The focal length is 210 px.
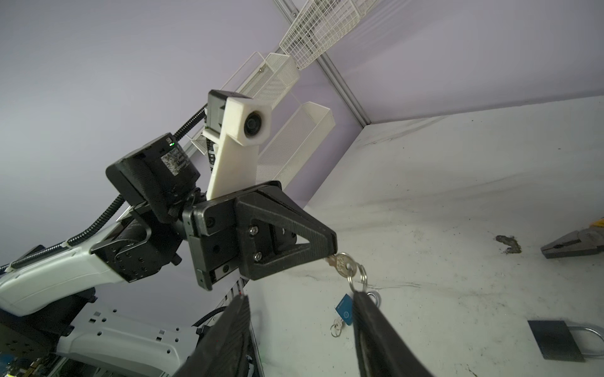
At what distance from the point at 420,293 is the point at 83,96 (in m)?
0.834

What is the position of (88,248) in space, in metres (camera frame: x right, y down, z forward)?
(-0.230, 0.068, 0.231)

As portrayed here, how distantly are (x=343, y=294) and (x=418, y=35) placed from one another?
55.6cm

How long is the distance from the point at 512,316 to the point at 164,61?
834 mm

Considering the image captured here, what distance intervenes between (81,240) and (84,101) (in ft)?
1.558

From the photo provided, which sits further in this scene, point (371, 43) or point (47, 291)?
point (371, 43)

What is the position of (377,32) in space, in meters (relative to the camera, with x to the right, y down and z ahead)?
(0.202, -0.360, 0.542)

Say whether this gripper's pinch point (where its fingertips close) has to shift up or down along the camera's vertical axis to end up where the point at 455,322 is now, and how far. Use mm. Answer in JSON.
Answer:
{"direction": "down", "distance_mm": 125}

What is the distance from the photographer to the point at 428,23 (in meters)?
0.446

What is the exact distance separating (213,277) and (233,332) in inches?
4.32

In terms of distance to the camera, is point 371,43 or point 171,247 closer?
point 171,247

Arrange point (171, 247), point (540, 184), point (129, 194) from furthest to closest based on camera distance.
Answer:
point (540, 184) → point (171, 247) → point (129, 194)

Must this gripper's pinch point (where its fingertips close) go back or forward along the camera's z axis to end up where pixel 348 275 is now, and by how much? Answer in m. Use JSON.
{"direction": "forward", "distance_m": 0.047}

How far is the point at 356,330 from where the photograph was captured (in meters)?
0.089

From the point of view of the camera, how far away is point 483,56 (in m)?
0.422

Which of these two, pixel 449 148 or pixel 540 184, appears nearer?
pixel 540 184

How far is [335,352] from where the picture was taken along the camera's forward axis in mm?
366

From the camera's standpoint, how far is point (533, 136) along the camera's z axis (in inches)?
14.09

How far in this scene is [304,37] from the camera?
648 millimetres

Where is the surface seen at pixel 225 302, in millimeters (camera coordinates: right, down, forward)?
(-246, 380, 715)

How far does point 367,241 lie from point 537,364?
271mm

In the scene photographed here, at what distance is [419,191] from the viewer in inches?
17.76

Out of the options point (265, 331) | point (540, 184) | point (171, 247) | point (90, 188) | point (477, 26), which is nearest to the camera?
point (171, 247)

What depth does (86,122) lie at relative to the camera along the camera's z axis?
1.753 ft

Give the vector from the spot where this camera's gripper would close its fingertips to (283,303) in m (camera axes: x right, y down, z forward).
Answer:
(-0.035, 0.231, 0.430)

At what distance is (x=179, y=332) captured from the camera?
399 mm

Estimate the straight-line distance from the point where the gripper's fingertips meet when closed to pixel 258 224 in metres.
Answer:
0.084
